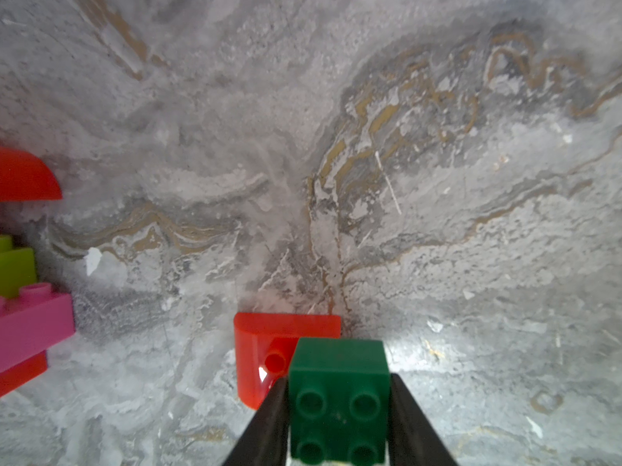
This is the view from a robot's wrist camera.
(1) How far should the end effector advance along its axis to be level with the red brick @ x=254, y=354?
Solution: 12 millimetres
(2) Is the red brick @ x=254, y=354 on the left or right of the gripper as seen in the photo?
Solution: left
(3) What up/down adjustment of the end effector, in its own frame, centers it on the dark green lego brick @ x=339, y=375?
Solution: 16 millimetres up
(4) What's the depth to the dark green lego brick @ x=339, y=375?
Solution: 81 millimetres
